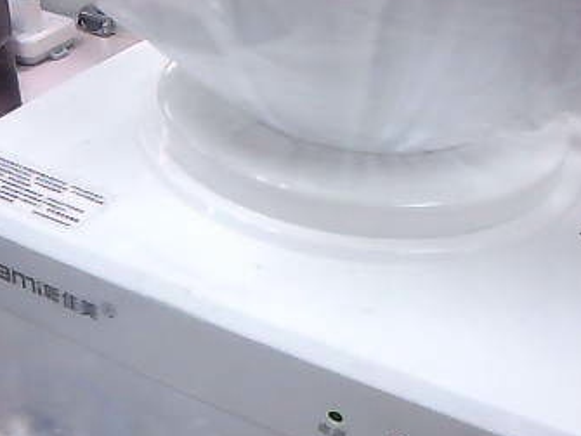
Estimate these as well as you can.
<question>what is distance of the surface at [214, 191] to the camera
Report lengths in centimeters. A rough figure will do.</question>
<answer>33 cm</answer>
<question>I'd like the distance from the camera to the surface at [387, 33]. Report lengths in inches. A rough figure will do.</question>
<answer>10 in</answer>
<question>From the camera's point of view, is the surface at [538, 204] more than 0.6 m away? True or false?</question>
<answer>false</answer>
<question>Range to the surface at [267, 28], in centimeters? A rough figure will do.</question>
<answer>25 cm</answer>
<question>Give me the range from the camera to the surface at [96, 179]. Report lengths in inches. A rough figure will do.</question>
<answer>13 in</answer>
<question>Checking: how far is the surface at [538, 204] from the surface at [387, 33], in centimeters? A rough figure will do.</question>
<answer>13 cm</answer>
